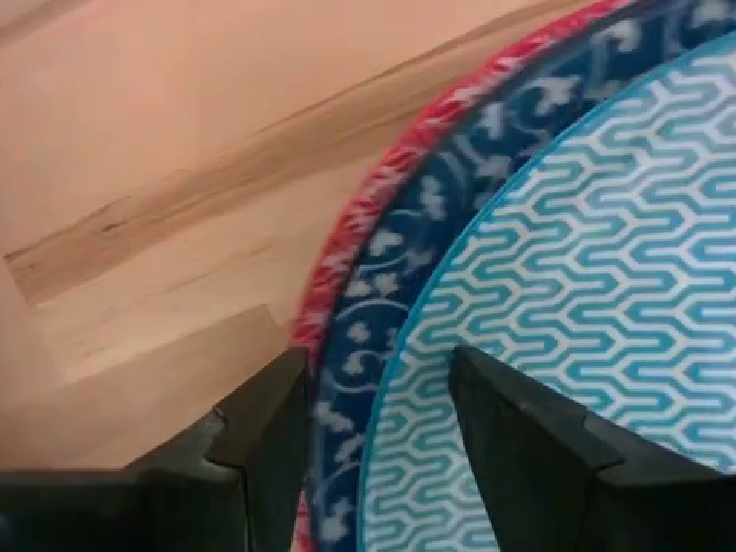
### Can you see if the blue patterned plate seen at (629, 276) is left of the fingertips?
Nope.

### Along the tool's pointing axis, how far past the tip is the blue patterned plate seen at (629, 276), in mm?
About 9 millimeters.

